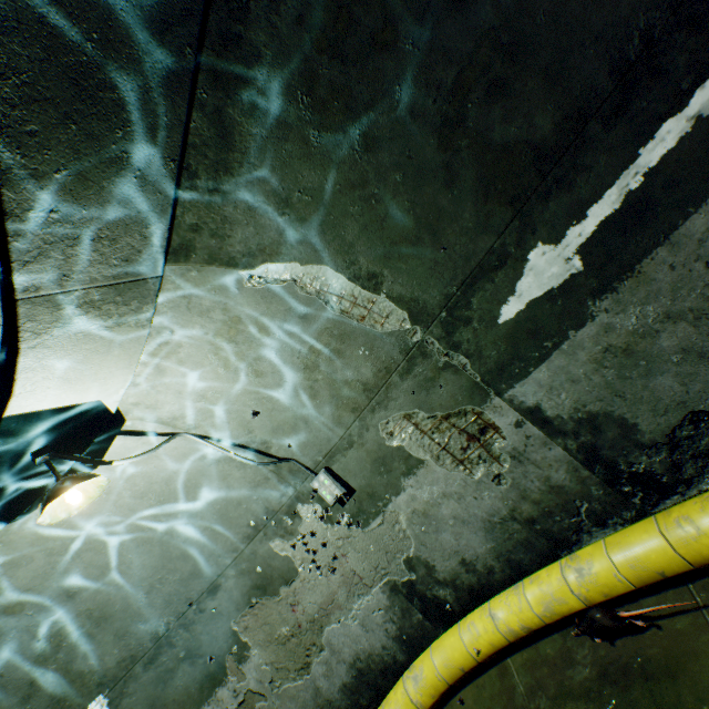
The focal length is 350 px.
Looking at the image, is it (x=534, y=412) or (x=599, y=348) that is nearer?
(x=599, y=348)

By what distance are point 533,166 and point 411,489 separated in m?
3.45

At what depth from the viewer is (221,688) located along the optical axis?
4.24m

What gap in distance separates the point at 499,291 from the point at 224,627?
5.13m

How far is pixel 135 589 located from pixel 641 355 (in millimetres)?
5803

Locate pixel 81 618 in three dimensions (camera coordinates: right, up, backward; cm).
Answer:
(-304, -294, -395)

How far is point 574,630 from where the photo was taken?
3.12 metres

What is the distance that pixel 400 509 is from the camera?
4320 mm

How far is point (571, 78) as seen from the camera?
2289 mm

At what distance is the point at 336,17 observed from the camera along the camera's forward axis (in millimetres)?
2006

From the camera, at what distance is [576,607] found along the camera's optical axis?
319 cm

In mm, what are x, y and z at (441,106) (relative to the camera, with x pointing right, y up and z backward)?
(599, 1705, -2441)

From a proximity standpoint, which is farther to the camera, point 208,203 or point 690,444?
point 690,444

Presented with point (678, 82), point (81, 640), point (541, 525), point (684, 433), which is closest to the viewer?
point (678, 82)

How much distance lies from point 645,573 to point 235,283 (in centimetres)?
407

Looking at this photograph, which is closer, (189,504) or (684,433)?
(684,433)

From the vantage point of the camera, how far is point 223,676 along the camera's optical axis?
4.29 metres

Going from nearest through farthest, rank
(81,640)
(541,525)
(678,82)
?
(678,82), (541,525), (81,640)

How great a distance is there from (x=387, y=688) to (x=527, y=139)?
234 inches

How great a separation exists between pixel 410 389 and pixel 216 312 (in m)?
2.10

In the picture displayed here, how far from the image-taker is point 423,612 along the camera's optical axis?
432cm

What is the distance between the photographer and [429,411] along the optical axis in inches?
152

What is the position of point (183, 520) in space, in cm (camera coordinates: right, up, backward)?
(-214, -207, -444)
